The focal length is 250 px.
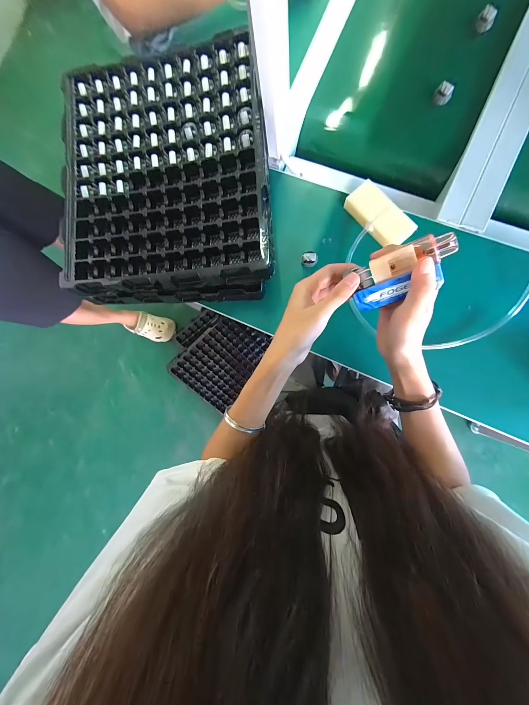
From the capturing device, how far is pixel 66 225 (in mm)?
425

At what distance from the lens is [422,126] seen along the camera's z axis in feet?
1.52

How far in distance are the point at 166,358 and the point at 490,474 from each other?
5.056 feet

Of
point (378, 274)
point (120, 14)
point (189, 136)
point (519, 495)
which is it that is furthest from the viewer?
point (519, 495)

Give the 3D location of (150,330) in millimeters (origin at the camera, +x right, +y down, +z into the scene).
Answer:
(-556, -108, 1197)

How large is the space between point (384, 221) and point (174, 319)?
1050 mm

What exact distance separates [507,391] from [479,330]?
128mm

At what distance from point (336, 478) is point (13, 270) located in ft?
3.22

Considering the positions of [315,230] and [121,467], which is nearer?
[315,230]

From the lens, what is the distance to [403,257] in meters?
0.23

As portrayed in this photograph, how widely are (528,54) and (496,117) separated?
0.12 m

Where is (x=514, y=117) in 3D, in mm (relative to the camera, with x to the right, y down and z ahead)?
(426, -400, 419)

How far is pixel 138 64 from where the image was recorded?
1.397 ft

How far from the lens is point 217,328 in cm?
102.5

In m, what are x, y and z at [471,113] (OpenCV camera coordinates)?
(0.374, -0.431, 0.444)

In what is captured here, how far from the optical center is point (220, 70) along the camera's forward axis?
15.77 inches

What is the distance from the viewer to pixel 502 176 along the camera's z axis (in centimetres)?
41.5

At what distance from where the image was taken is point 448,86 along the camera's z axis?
16.66 inches

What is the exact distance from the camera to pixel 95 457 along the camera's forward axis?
3.931 feet

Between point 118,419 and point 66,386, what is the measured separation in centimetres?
41.7

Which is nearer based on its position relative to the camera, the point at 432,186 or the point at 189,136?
the point at 189,136

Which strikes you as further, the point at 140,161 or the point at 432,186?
the point at 432,186

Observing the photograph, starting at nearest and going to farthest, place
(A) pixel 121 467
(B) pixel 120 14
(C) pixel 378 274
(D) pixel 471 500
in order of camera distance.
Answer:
(C) pixel 378 274, (D) pixel 471 500, (B) pixel 120 14, (A) pixel 121 467
